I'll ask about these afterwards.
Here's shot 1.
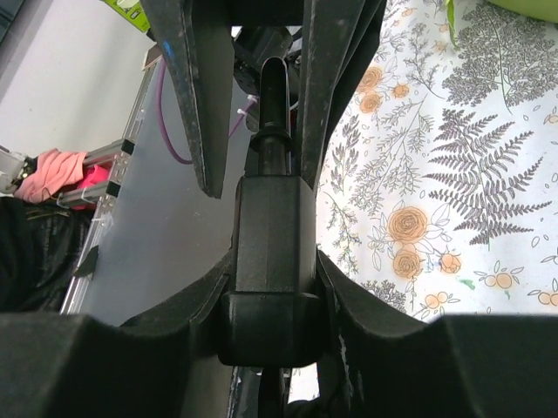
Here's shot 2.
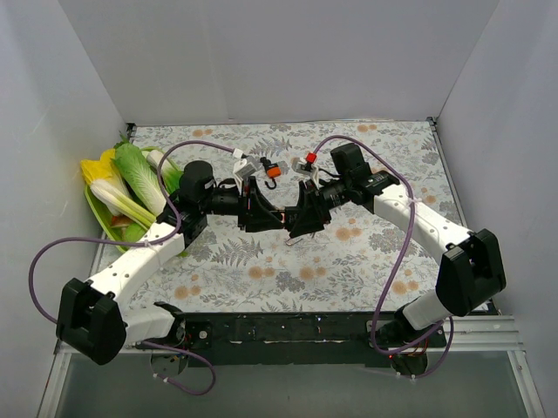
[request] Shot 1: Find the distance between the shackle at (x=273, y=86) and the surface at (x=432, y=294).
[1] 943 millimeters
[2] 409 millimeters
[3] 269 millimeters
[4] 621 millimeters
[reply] 3
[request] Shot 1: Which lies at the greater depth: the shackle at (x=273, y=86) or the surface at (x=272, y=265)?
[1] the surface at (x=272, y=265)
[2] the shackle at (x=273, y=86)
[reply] 2
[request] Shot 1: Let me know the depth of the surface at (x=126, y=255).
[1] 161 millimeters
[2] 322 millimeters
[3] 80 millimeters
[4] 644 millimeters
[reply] 4
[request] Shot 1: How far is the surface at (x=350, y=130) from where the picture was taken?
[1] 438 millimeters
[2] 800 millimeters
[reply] 1
